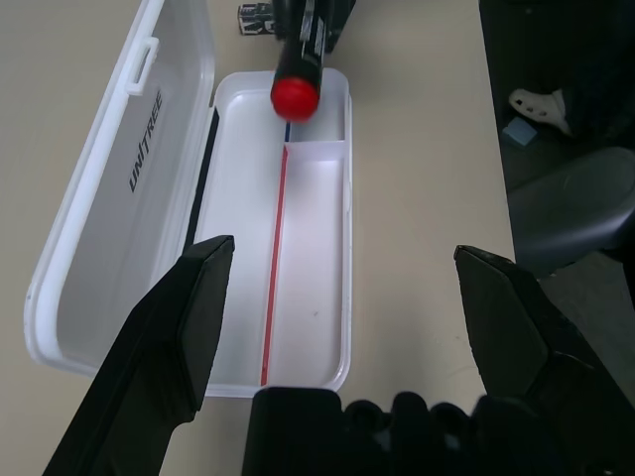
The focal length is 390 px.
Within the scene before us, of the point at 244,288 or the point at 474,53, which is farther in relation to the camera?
the point at 474,53

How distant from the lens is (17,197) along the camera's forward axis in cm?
24.8

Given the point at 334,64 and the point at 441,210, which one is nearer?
the point at 441,210

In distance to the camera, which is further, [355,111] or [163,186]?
[355,111]

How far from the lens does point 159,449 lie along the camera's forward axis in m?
0.08

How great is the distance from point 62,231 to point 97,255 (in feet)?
0.06

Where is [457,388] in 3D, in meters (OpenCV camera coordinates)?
(0.062, 0.065, 0.169)

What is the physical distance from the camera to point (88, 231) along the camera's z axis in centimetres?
12.4

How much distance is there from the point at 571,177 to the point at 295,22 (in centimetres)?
32.6

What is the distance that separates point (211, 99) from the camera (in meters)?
0.27

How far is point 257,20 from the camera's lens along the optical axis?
0.30 m

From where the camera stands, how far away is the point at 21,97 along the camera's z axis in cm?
29.6

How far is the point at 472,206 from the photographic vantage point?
0.693 feet

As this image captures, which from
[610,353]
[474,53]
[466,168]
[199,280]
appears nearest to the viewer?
[199,280]

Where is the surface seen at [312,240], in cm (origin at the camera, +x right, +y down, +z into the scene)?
(-0.2, 0.1, 21.0)

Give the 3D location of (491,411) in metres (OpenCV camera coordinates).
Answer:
(0.027, 0.027, 0.061)

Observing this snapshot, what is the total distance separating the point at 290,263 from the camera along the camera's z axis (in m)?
0.20

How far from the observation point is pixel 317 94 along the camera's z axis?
155 mm

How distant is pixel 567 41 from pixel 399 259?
4.607 feet

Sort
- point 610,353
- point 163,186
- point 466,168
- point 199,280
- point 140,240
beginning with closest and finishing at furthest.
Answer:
point 199,280, point 140,240, point 163,186, point 466,168, point 610,353

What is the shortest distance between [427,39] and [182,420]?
11.35 inches

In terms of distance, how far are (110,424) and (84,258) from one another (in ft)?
0.25

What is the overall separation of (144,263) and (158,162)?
0.157 ft
